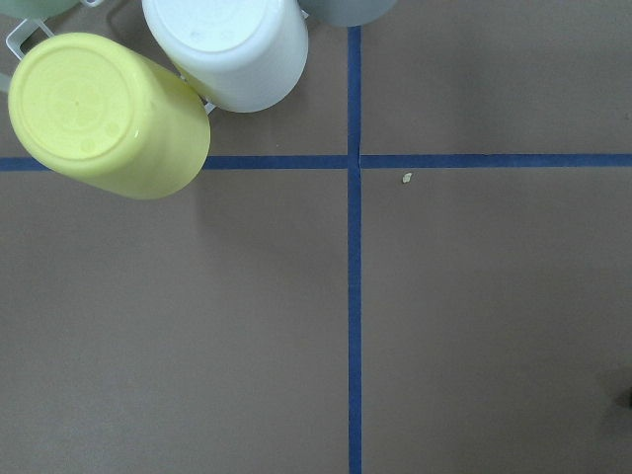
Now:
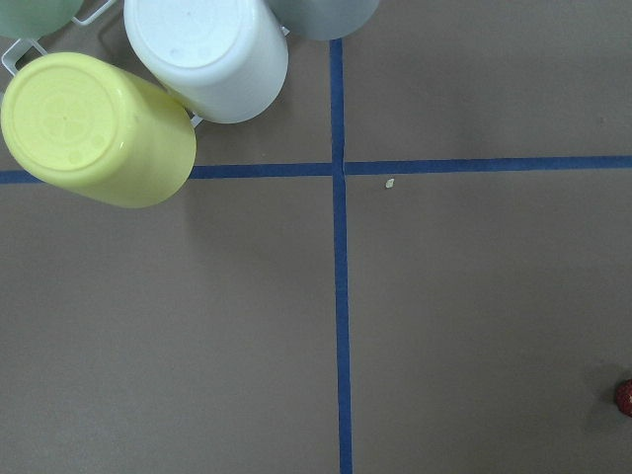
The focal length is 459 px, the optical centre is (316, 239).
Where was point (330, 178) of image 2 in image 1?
[345, 171]
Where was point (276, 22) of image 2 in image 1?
[298, 5]
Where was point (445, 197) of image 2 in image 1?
[464, 193]
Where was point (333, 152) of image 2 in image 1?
[349, 144]
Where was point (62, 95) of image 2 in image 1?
[74, 78]
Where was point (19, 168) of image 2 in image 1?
[25, 155]
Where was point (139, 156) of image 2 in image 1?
[154, 145]
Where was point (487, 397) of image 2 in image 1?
[501, 399]
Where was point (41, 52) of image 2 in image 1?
[48, 34]
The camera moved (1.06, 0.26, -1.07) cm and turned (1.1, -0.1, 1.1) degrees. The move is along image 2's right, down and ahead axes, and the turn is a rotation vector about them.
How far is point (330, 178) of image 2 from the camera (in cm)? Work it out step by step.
Same point in image 1: (345, 171)
Lens distortion: small
With the camera's turn undone = (345, 171) rotated by (-1.1, 0.1, -1.1) degrees = (345, 179)
Disparity in x = 345 − 330 = 15 px
Pixels from centre = 345 − 316 = 29 px
Depth = (focal length × move right − pixels from centre × move ahead) / disparity = (459 × 1.06 − 29 × (-1.07)) / 15 = (486.54 − (-31.03)) / 15 = 517.57 / 15 = 34.5 cm
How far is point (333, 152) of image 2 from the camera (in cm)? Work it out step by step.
Same point in image 1: (349, 144)
Lens distortion: small
With the camera's turn undone = (349, 144) rotated by (-1.1, 0.1, -1.1) degrees = (348, 153)
Disparity in x = 348 − 333 = 15 px
Pixels from centre = 348 − 316 = 32 px
Depth = (focal length × move right − pixels from centre × move ahead) / disparity = (459 × 1.06 − 32 × (-1.07)) / 15 = (486.54 − (-34.24)) / 15 = 520.78 / 15 = 34.7 cm
